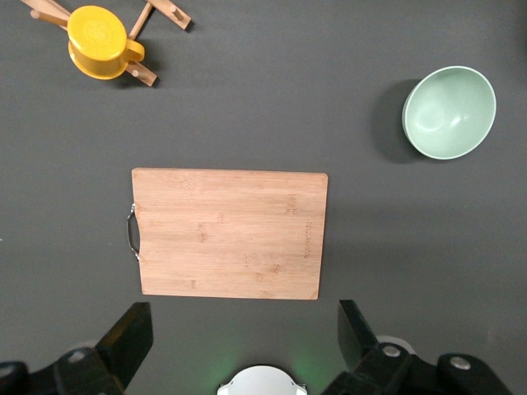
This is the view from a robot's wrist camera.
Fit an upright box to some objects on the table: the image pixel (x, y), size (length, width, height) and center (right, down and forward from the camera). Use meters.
- light green bowl: [451, 110]; [0.129, 0.125, 0.049]; [0.284, -0.130, 0.498] m

